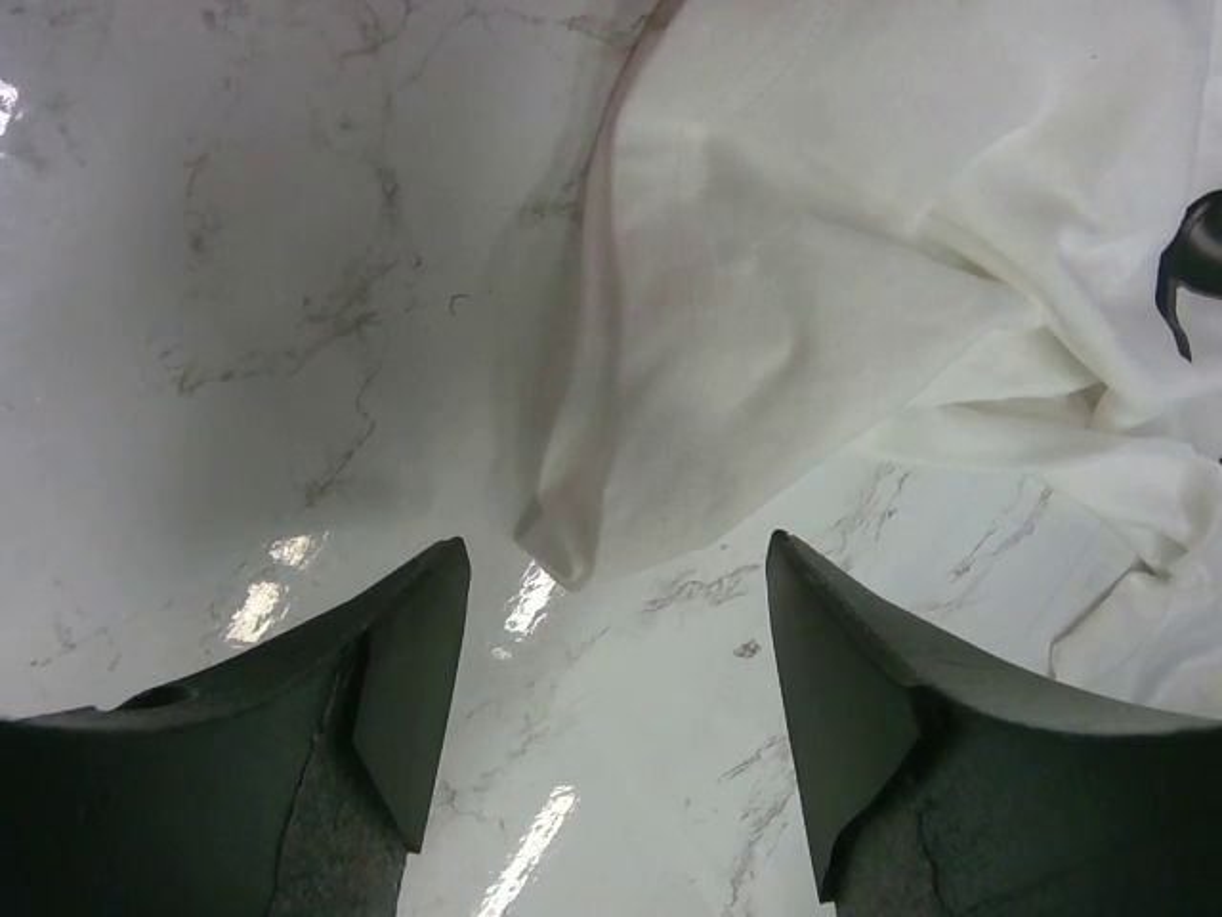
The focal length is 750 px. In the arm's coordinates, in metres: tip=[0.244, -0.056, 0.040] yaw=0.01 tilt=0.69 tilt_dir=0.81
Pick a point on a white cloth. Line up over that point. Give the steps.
White cloth: at (881, 220)
Going straight down, the gripper lands at: (553, 500)
Offset right in the image ≈ 0.096 m
Offset up in the image ≈ 0.057 m
Image right, in the arm's axes = (cos(yaw), sin(yaw)) = (cos(0.01), sin(0.01)) = (1.000, 0.010)
Image up, in the arm's axes = (-sin(yaw), cos(yaw)) = (-0.010, 1.000)
Move = offset right × image right + offset up × image up = 0.096 × (1.000, 0.010) + 0.057 × (-0.010, 1.000) = (0.095, 0.058) m
New position = tip + move = (0.244, -0.056) + (0.095, 0.058) = (0.339, 0.002) m
Length of the move = √(0.095² + 0.058²) = 0.111 m
Lined up to begin with (within 0.02 m)? 0.111 ≥ 0.02, so no
